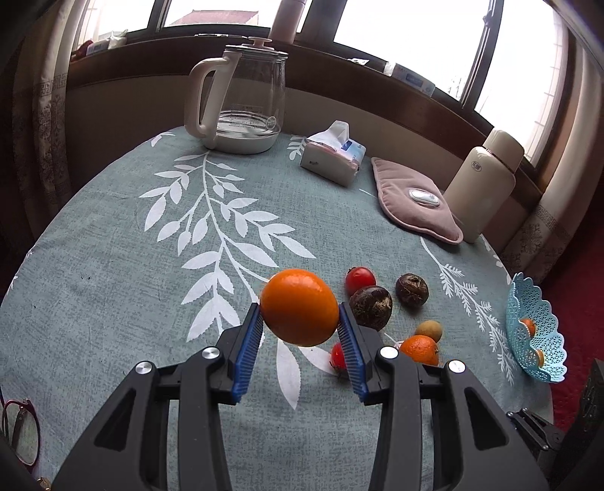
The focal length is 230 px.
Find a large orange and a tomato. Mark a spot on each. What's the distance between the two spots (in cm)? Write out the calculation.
Large orange: at (298, 307), depth: about 10.2 cm
Tomato: at (359, 277), depth: about 20.6 cm
Difference across the image: about 5.5 cm
Depth difference = 20.6 - 10.2 = 10.4 cm
Straight-line distance = sqrt(difference across the image^2 + depth difference^2) = sqrt(5.5^2 + 10.4^2) = 11.8 cm
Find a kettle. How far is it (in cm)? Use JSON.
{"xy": [240, 115], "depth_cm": 35.7}
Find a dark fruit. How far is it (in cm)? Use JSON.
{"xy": [372, 302], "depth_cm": 17.9}
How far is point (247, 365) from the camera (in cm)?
8.2
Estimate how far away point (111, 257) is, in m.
0.159
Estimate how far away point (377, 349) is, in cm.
8.3
